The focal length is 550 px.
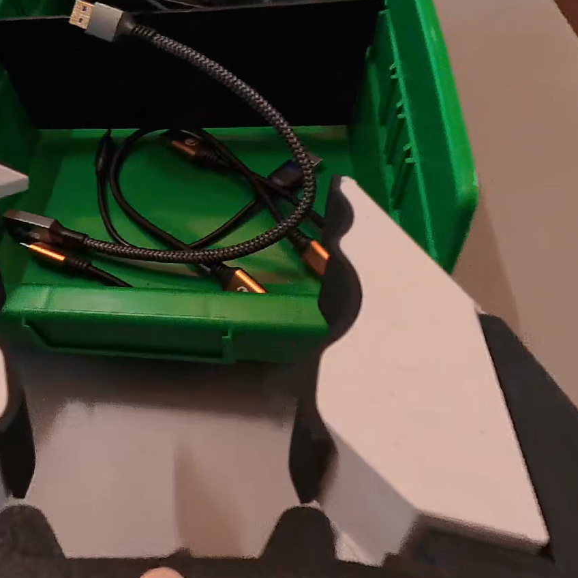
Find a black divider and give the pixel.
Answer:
(178, 69)

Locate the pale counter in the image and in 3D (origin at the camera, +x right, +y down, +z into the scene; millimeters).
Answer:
(570,204), at (125, -44, 294)

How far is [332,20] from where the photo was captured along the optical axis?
24.8 centimetres

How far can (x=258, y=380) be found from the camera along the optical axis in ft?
0.777

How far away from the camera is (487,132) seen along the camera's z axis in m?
0.319

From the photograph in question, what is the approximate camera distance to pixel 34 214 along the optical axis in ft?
0.895

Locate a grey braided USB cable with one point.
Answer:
[262,105]

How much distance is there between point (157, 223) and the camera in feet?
0.900

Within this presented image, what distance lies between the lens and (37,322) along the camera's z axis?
193mm

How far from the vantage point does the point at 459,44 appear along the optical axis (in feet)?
1.177

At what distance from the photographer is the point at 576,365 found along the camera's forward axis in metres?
0.250

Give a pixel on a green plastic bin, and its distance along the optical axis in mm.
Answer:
(421, 105), 199 mm
